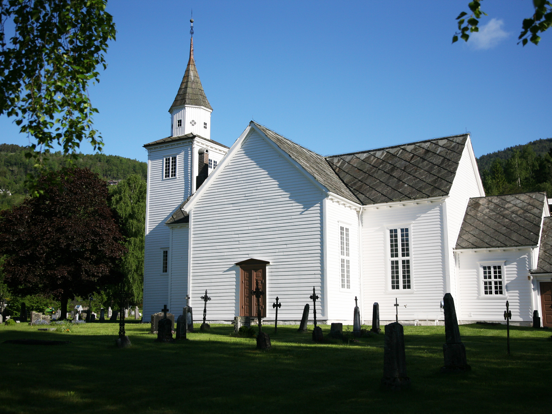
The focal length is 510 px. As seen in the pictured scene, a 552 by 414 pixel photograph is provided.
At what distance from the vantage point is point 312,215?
25374mm

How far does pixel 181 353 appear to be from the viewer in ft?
44.6

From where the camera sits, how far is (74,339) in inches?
645

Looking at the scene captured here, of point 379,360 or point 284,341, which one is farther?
point 284,341

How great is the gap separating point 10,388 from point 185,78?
3188 centimetres

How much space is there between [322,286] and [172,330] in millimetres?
9405

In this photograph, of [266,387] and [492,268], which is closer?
[266,387]

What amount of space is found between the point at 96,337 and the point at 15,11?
10805 millimetres

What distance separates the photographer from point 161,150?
3703 cm

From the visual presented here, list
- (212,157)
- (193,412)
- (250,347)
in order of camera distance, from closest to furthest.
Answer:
(193,412) < (250,347) < (212,157)

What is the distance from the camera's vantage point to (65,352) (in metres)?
13.0

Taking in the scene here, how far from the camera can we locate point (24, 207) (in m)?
32.2

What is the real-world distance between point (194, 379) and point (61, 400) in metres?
2.72

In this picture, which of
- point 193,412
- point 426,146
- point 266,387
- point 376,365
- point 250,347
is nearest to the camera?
point 193,412

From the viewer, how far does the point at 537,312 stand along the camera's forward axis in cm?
2329

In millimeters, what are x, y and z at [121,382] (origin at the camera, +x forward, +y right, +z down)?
(9979, -3022, 3439)

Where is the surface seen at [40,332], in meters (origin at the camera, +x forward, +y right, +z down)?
(18.56, -8.62, 4.60)

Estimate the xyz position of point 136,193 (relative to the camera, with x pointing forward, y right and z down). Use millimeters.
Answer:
(49768, -13601, -1319)

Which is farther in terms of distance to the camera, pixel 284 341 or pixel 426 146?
pixel 426 146

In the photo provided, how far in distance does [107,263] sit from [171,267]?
435cm

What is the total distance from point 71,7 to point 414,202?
1978 cm

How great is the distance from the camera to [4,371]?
10.00m

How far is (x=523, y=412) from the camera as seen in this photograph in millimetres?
7914
